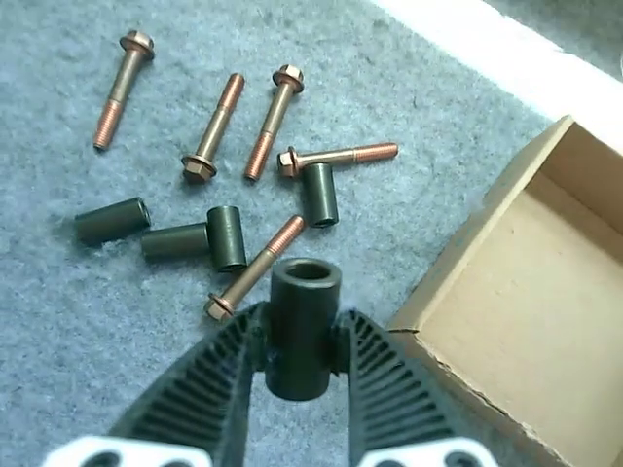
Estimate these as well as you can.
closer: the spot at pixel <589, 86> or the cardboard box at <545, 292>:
the cardboard box at <545, 292>
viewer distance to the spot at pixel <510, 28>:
32 centimetres
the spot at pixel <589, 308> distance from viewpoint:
27 centimetres
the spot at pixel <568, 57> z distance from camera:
32 centimetres
